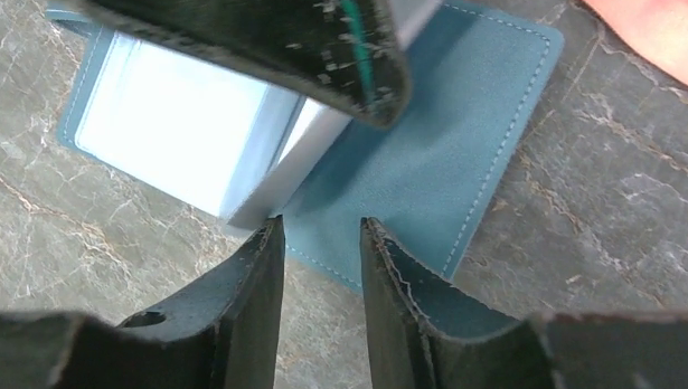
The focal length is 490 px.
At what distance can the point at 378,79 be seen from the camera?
11.2cm

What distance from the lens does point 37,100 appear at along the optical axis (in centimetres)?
18.5

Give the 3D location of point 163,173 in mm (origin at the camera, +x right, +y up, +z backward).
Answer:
(-65, 8, -173)

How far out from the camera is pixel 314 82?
10.8 cm

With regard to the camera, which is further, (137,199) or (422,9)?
(137,199)

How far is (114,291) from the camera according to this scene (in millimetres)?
193

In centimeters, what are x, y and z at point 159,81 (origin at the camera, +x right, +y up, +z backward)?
(-6.7, 4.1, -17.1)

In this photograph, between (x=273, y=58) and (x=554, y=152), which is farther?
(x=554, y=152)

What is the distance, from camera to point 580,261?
185mm

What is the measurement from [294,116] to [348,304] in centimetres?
7.5

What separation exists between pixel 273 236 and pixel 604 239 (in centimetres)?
12.9

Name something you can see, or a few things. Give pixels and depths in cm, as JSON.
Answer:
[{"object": "open wallet", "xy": [436, 160], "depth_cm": 17.7}]

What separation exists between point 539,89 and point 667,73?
0.154ft

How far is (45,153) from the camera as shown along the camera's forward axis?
18.7cm

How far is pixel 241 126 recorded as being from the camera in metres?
0.172

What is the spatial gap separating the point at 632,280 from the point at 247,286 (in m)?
0.158

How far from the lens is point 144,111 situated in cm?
17.0

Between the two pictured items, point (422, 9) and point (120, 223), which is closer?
point (422, 9)
